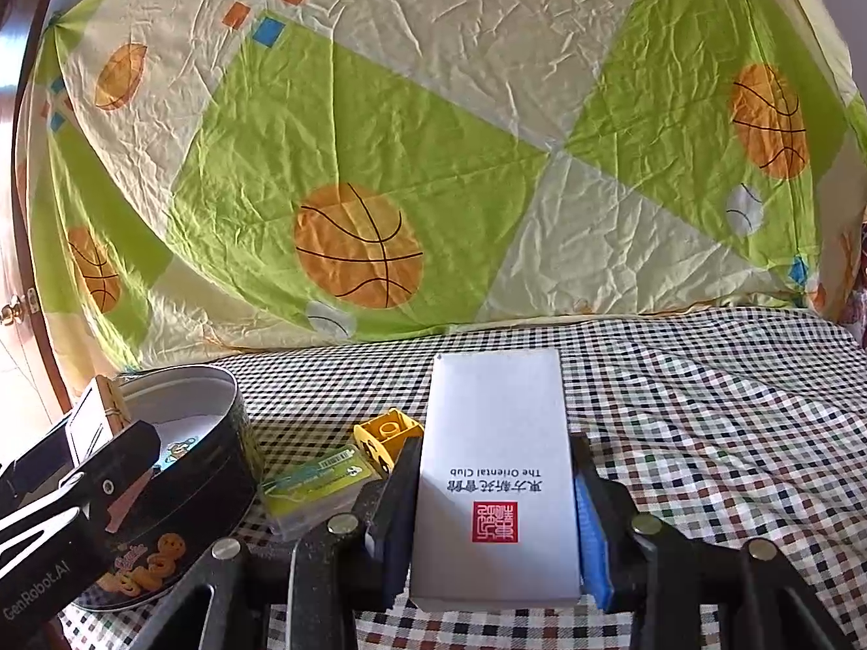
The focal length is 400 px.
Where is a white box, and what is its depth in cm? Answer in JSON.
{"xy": [496, 476], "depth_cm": 9.8}
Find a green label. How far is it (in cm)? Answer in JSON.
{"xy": [313, 492], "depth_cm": 21.4}
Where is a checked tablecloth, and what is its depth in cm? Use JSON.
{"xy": [747, 482], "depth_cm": 20.7}
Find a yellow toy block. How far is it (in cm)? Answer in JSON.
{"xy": [384, 440], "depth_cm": 25.6}
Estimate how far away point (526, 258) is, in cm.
45.6
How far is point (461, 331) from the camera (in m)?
0.504
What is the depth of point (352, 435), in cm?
31.7
